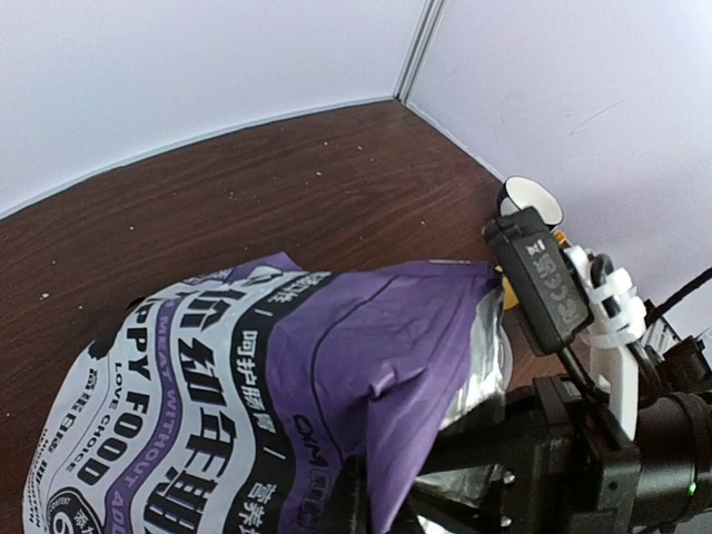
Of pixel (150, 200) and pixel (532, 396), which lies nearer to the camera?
Pixel (532, 396).

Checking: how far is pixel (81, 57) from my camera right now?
32.5cm.

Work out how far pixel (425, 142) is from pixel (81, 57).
59.9cm.

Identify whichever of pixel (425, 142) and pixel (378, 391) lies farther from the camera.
Pixel (425, 142).

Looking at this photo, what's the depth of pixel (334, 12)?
53.5cm.

